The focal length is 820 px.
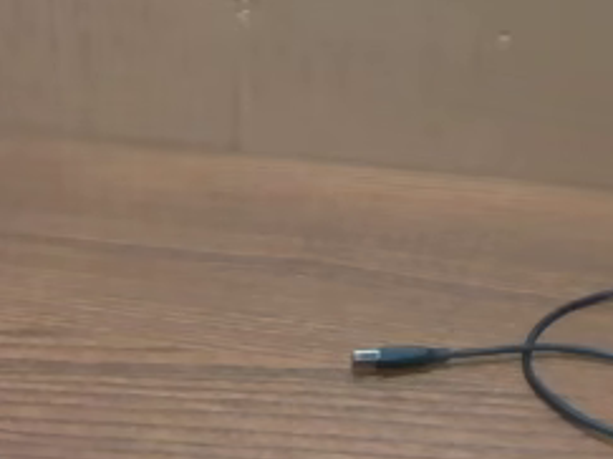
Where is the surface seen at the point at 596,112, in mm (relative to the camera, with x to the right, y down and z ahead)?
(213, -86, 584)

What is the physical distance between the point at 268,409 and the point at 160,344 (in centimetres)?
7.5

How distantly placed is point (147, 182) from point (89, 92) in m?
0.109

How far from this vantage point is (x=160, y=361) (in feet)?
1.360

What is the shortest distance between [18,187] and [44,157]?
5.2 cm

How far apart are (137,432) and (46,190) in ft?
0.872

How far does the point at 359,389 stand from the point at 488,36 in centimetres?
29.9

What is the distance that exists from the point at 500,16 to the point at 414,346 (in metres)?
0.267

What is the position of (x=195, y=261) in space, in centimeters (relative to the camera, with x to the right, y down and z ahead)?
(-6.6, 1.9, 50.3)

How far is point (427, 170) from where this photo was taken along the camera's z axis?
2.065ft

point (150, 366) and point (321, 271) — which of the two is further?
point (321, 271)

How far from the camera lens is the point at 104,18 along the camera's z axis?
62.8cm

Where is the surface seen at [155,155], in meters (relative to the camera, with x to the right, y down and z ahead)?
(-0.116, -0.058, 0.643)

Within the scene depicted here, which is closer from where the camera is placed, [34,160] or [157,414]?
[157,414]

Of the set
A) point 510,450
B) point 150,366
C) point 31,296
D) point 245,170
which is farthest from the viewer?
point 245,170

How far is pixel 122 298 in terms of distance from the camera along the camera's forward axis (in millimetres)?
465

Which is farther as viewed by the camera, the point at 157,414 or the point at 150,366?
the point at 150,366

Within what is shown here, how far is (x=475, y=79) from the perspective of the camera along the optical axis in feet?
1.940

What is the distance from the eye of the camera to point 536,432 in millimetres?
371

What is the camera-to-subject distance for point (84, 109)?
664mm

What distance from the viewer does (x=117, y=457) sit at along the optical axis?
1.168 ft

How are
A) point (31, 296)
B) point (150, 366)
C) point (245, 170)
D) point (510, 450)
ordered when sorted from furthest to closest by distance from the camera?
1. point (245, 170)
2. point (31, 296)
3. point (150, 366)
4. point (510, 450)

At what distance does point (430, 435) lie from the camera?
36.9cm
